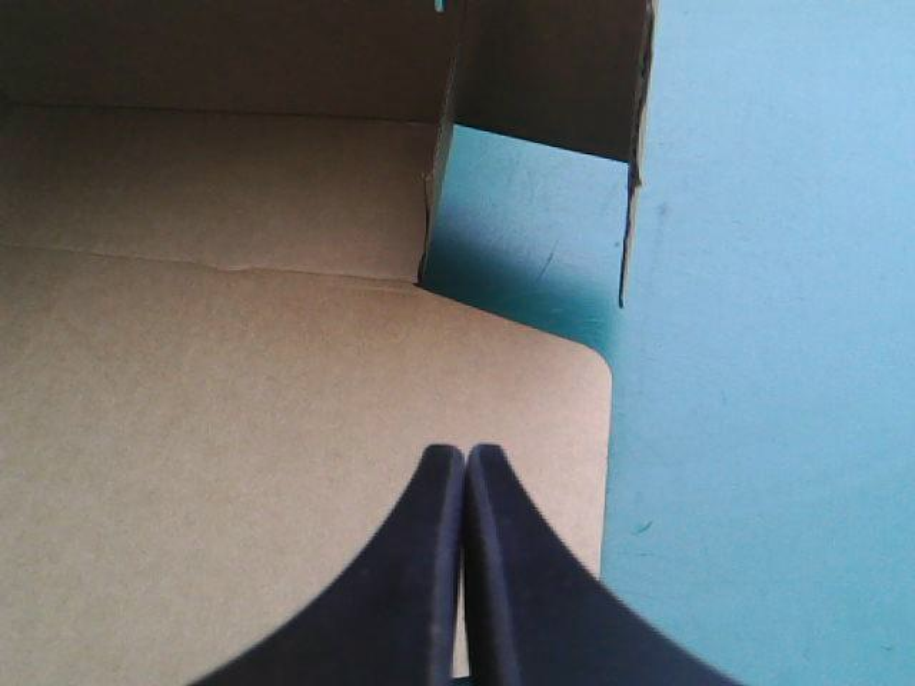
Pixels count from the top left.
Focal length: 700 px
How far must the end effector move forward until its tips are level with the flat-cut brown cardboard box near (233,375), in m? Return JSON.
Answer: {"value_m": 0.200}
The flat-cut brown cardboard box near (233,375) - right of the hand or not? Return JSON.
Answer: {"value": false}
